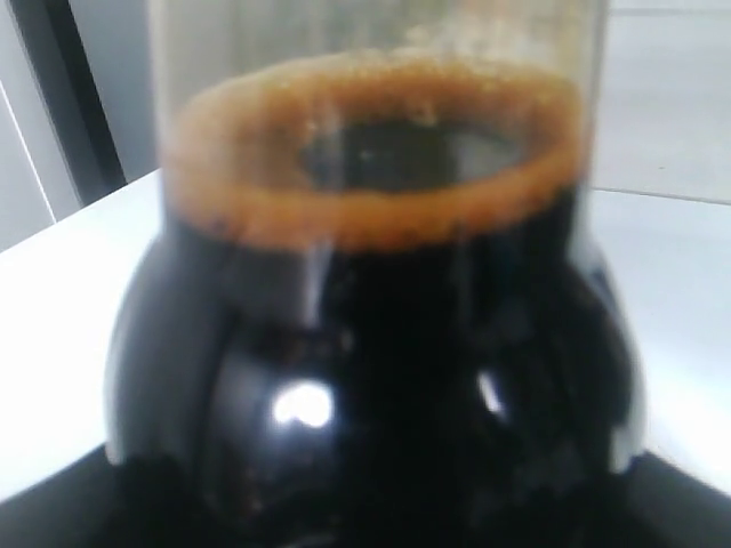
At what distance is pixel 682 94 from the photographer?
0.56m

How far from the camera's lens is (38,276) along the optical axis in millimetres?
466

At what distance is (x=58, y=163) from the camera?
2.869 ft

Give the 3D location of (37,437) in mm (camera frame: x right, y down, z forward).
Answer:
(-184, 106, 320)

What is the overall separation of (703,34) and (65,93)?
2.843 feet

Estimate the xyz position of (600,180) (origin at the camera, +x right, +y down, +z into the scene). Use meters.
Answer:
(0.226, -0.065, 0.539)

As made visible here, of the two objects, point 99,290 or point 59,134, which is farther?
point 59,134

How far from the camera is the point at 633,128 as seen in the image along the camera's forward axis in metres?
0.54

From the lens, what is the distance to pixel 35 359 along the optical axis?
0.38 meters

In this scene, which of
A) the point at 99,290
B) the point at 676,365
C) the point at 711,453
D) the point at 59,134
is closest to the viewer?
the point at 711,453

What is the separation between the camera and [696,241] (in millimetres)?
453

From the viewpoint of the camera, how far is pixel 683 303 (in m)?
0.39

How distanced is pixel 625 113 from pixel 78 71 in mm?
788

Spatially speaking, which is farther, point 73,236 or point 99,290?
point 73,236

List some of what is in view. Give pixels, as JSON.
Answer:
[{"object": "soy sauce bottle", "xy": [377, 343]}]

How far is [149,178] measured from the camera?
0.61 meters

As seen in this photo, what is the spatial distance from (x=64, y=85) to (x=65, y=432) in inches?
28.16

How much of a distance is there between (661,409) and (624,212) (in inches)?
9.44
